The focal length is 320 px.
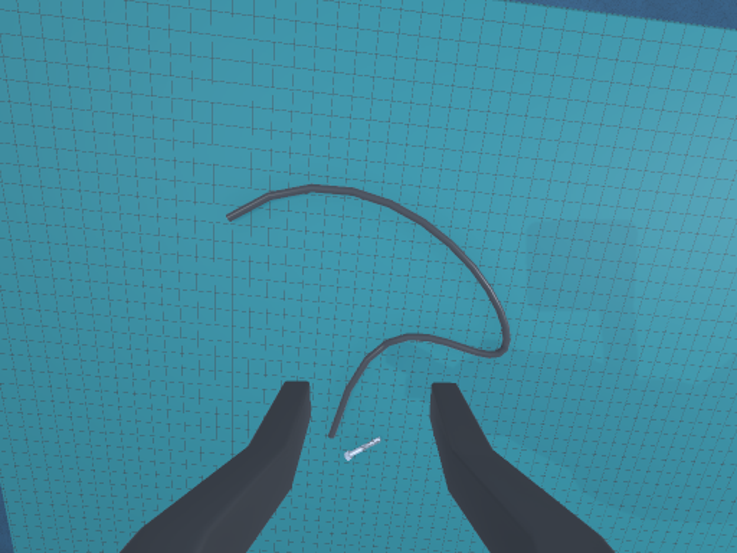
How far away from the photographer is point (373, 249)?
0.169 metres

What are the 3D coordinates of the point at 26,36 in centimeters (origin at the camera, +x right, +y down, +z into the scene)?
(-15.5, -10.9, 14.5)

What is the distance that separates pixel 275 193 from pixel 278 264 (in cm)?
3.7

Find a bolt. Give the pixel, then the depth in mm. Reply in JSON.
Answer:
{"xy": [362, 448], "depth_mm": 194}

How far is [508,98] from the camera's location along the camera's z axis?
0.504 ft

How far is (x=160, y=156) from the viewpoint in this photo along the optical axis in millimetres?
157

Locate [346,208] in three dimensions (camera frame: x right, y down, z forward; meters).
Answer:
(-0.012, -0.035, 0.164)

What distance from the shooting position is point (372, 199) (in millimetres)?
160

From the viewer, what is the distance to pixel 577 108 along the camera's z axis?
15.5 centimetres

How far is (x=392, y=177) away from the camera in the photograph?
0.529 ft

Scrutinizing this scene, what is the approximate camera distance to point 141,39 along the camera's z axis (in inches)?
5.73

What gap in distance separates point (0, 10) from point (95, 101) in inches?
1.99

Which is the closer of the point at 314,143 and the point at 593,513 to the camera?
the point at 314,143

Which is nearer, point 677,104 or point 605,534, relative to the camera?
point 677,104

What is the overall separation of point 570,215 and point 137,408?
0.879 feet

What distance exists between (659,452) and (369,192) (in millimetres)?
244

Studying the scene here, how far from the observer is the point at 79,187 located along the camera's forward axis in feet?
0.525

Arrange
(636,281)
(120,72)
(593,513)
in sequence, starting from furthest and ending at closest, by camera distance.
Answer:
1. (593,513)
2. (636,281)
3. (120,72)
